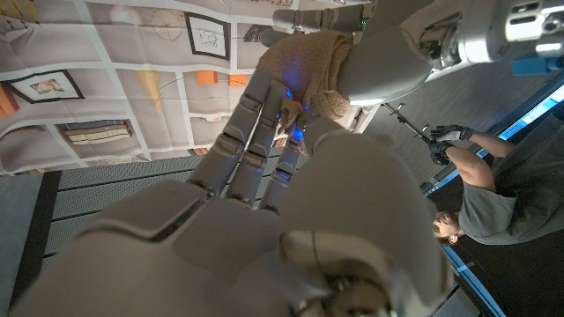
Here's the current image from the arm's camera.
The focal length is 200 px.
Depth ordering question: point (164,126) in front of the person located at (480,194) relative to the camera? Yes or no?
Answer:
yes
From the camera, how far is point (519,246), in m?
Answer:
around 1.368 m
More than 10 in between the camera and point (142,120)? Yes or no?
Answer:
yes
